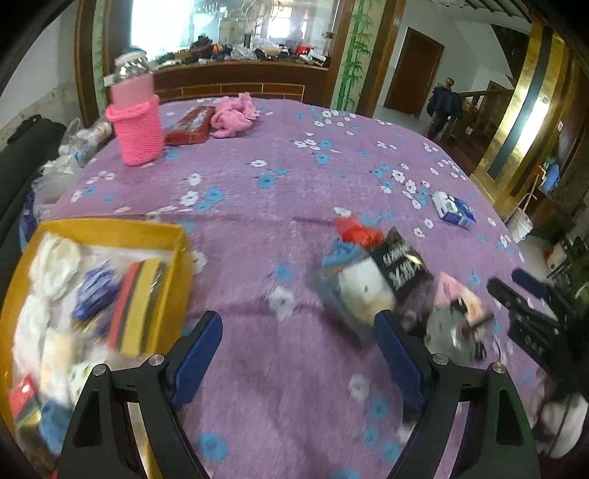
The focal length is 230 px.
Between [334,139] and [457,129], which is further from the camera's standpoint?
[457,129]

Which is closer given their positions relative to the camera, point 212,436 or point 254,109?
point 212,436

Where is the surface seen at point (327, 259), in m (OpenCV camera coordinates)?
(0.027, 0.007, 0.202)

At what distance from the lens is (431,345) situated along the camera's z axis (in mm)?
123

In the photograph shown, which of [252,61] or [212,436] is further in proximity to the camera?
[252,61]

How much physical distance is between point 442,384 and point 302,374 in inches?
4.54

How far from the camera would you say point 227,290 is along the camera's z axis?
0.181 meters

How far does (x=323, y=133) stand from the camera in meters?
0.402

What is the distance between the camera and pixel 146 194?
239 mm

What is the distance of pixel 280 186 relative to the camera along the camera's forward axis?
0.899ft

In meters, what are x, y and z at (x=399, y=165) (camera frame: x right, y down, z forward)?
(0.195, -0.165, 0.381)

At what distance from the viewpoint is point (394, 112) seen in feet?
11.268

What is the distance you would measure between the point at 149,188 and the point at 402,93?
4633mm

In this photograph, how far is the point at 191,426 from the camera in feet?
0.366

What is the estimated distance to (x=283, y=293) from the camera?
0.614ft

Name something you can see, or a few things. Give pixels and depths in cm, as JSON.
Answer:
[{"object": "black label", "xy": [401, 264], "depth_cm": 17.5}, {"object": "pink cloth", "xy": [234, 116], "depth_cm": 34.2}, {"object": "pink knitted bottle cover", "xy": [136, 125], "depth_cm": 22.8}, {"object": "red pouch", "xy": [188, 127], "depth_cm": 32.8}]

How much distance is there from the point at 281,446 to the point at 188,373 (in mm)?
102

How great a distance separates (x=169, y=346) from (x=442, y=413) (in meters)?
0.154
